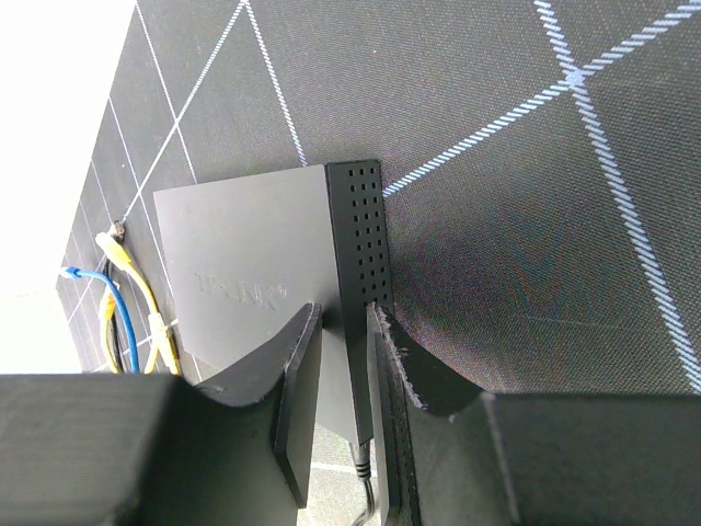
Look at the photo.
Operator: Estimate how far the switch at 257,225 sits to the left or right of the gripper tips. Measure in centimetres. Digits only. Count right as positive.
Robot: -3.5
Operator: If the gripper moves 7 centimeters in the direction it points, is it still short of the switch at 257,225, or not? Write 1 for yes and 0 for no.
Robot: 0
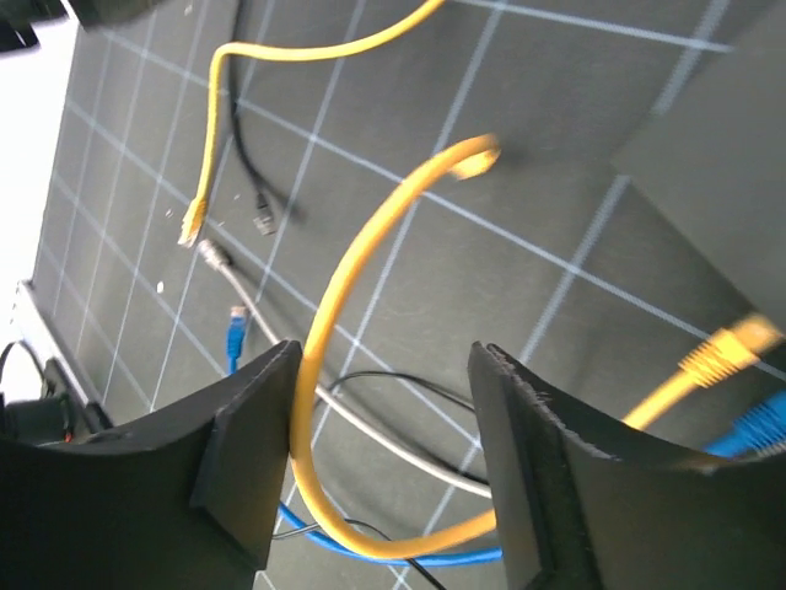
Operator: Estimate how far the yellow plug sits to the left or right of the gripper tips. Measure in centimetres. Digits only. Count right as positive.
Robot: 13.0
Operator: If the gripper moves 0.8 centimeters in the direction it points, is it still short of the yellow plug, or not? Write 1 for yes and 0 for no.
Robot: 1
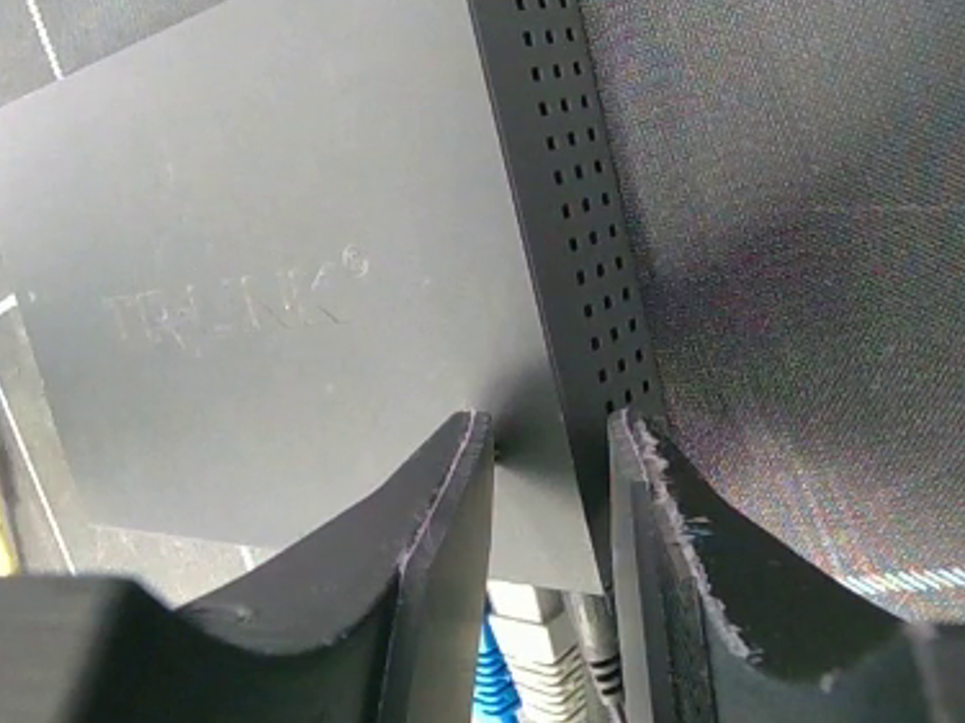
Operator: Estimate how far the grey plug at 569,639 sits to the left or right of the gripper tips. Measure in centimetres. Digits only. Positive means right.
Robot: 0.3
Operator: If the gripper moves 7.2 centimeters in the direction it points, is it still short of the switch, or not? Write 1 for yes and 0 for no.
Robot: 0
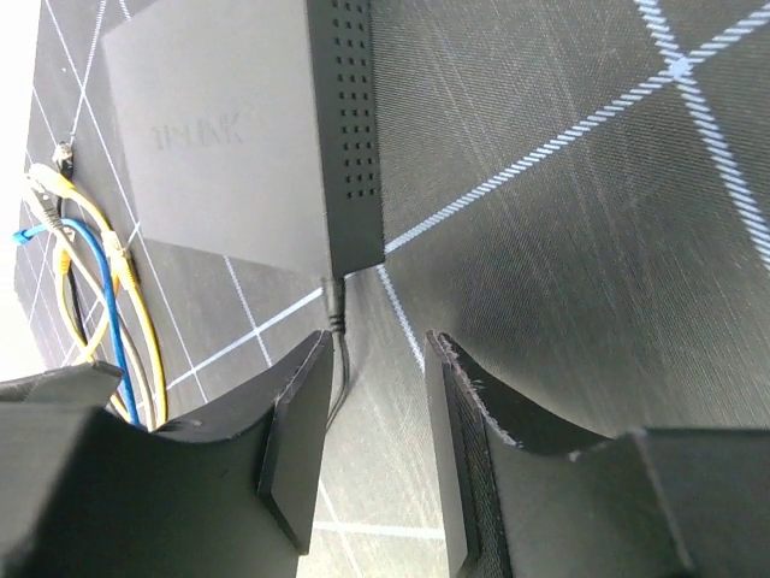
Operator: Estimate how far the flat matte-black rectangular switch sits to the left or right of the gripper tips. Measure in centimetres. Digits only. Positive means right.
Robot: -5.4
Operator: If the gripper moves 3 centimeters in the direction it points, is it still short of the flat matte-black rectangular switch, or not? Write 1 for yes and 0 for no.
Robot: 1
